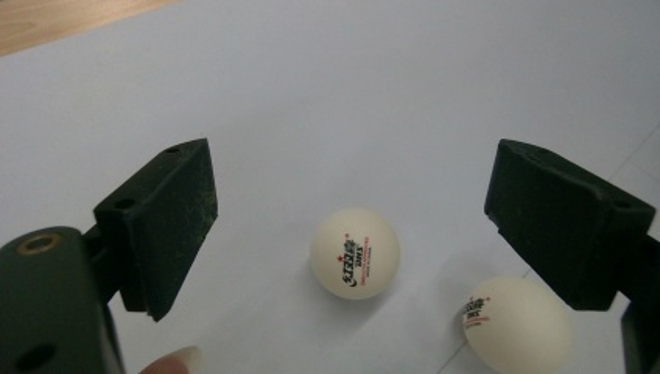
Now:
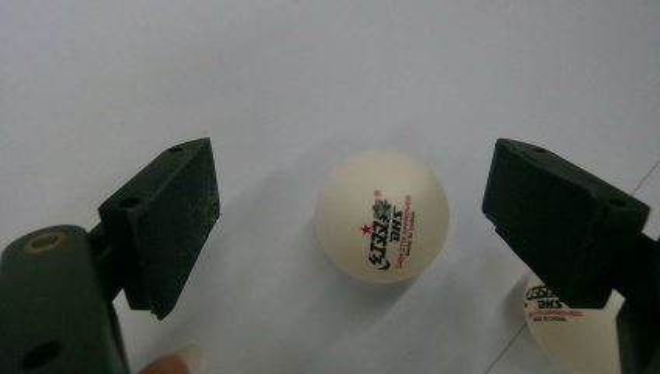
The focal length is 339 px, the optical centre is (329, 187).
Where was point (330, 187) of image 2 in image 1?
[319, 232]
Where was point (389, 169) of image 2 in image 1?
[356, 220]
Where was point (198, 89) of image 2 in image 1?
[231, 165]
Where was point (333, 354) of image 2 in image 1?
[323, 355]
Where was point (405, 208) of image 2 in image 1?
[364, 244]
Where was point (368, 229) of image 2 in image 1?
[341, 259]
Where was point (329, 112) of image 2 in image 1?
[323, 181]
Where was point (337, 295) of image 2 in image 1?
[326, 312]
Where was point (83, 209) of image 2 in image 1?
hidden
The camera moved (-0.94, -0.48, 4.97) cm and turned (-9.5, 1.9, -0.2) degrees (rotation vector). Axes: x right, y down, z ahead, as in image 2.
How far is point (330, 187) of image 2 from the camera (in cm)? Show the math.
In image 1: (319, 232)
Lens distortion: small
Corrected for the turn = (319, 232) rotated by (9.5, -1.9, 0.2) degrees = (308, 175)
Shift in x = 308 − 330 = -22 px
Pixels from centre = 308 − 329 = -21 px
Depth = (focal length × move right − pixels from centre × move ahead) / shift = (339 × (-0.94) − (-21) × 4.97) / (-22) = (-318.66 − (-104.37)) / (-22) = -214.29 / (-22) = 9.7 cm
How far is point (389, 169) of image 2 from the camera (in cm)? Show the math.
In image 1: (356, 220)
Lens distortion: small
Corrected for the turn = (356, 220) rotated by (9.5, -1.9, 0.2) degrees = (345, 164)
Shift in x = 345 − 389 = -44 px
Pixels from centre = 345 − 329 = 16 px
Depth = (focal length × move right − pixels from centre × move ahead) / shift = (339 × (-0.94) − 16 × 4.97) / (-44) = (-318.66 − 79.52) / (-44) = -398.18 / (-44) = 9.0 cm
